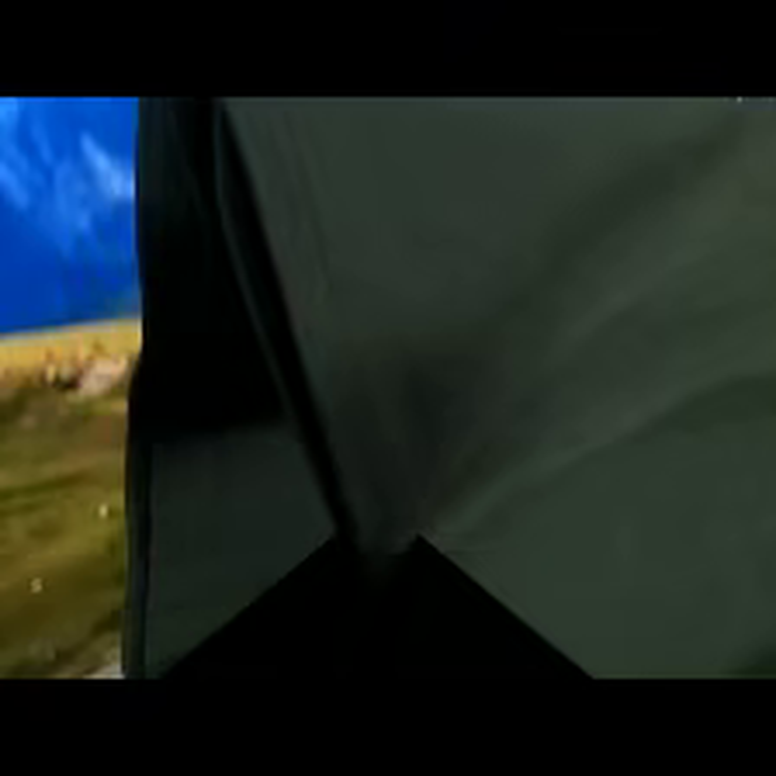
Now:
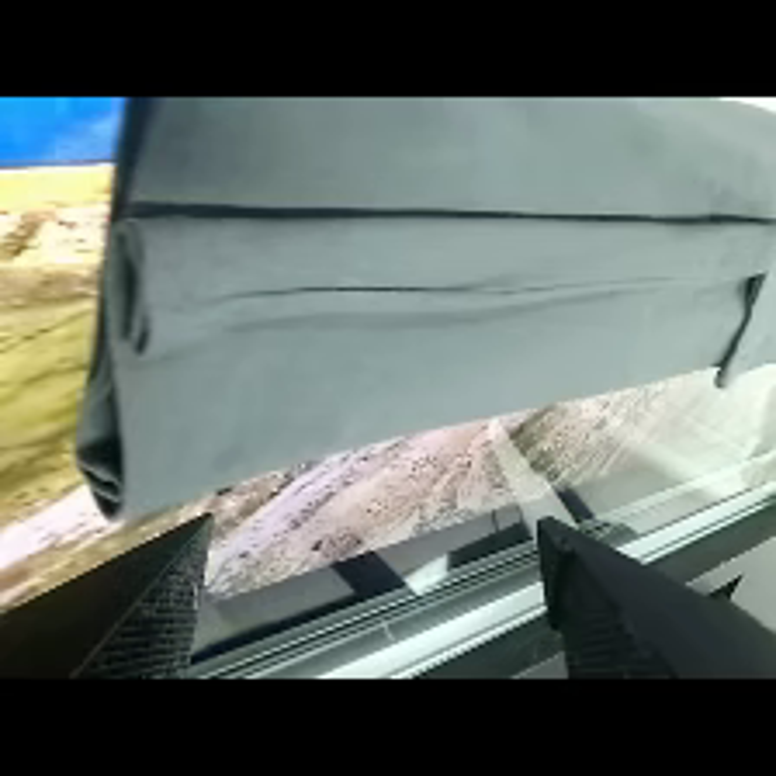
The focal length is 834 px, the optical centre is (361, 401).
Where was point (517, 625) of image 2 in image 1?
out of view
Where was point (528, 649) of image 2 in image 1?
out of view
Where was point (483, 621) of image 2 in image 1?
out of view
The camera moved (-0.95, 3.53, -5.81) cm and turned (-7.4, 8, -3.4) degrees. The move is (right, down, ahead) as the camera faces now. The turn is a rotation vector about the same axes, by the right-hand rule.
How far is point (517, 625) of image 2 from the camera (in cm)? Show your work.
In image 1: out of view, so can't triangulate
Depth by eye ≈ 64.0 cm
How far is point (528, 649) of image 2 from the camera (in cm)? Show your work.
In image 1: out of view, so can't triangulate
Depth by eye ≈ 62.5 cm
